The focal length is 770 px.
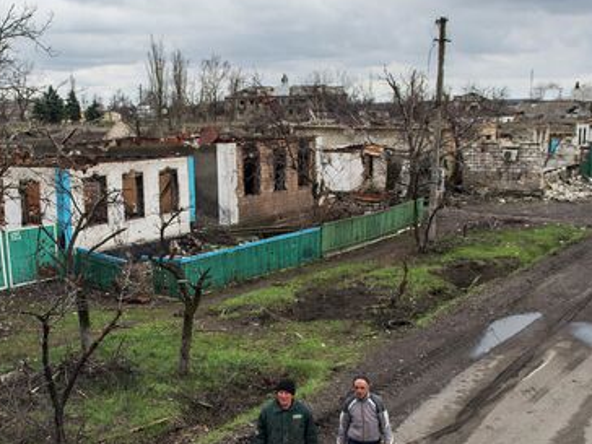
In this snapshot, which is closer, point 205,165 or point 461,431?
point 461,431

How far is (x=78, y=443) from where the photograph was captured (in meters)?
10.3

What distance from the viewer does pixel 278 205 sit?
33504 millimetres

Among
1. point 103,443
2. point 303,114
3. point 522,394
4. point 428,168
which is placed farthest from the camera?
point 303,114

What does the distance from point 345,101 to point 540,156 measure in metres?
41.2

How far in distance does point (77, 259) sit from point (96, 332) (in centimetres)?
456

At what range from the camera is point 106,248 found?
25.3m

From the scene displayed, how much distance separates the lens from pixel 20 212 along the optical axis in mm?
23181

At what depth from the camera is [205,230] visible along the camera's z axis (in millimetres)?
28869

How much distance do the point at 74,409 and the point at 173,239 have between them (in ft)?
50.2

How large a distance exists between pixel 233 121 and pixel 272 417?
71.9 metres

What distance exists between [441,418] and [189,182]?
1895 centimetres

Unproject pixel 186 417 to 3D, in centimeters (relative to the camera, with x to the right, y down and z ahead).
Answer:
(-169, 301, 1161)

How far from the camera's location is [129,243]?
2637 centimetres

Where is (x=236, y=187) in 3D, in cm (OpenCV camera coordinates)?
(-239, -133, 3084)

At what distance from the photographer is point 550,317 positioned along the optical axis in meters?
17.7

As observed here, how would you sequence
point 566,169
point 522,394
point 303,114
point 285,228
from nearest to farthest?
point 522,394
point 285,228
point 566,169
point 303,114

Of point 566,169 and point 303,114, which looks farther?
point 303,114

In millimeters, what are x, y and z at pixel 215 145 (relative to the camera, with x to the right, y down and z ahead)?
(-3101, -2889, 29697)

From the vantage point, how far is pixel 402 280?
795 inches

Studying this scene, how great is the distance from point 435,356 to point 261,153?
18.6 metres

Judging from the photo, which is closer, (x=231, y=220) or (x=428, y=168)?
(x=231, y=220)

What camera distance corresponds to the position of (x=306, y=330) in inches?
656
